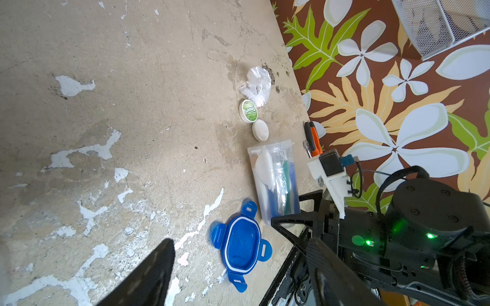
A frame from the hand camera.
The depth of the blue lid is 0.285 meters.
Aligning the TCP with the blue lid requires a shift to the left.
